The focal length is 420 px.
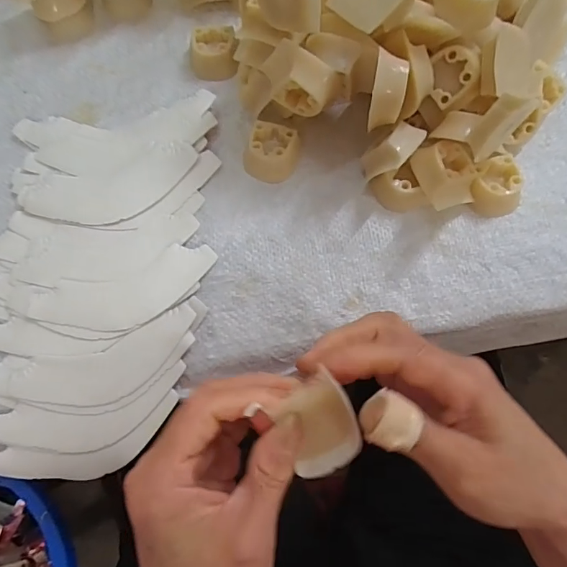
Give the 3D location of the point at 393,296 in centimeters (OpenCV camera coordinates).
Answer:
(7.2, 0.9, 27.1)

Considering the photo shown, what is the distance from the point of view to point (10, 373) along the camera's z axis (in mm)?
256

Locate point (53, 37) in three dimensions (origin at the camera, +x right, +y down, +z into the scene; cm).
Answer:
(-18.2, -19.4, 32.8)

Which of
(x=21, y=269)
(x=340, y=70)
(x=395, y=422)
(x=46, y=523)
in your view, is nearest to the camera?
(x=395, y=422)

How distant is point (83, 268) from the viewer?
27.1 centimetres

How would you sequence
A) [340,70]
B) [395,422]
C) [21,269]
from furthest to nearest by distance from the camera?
[21,269]
[340,70]
[395,422]

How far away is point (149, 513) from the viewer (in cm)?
16.1

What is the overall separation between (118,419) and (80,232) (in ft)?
0.408

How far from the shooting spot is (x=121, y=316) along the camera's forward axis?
0.259 meters

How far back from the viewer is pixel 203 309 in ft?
0.874

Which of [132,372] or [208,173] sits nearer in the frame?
[132,372]

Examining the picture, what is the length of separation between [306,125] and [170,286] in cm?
15.1

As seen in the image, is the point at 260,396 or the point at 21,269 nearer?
the point at 260,396

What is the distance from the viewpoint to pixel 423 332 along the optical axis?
268mm

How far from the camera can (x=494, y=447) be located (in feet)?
0.569

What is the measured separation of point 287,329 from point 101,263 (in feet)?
0.422

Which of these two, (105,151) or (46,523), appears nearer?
(105,151)

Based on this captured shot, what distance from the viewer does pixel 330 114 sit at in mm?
304

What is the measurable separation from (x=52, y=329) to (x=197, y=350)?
0.091 meters

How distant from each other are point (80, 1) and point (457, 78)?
28.9cm

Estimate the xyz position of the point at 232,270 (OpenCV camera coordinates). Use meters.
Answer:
(-0.034, -0.009, 0.276)

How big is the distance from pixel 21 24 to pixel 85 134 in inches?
4.90

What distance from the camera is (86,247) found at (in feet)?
0.902
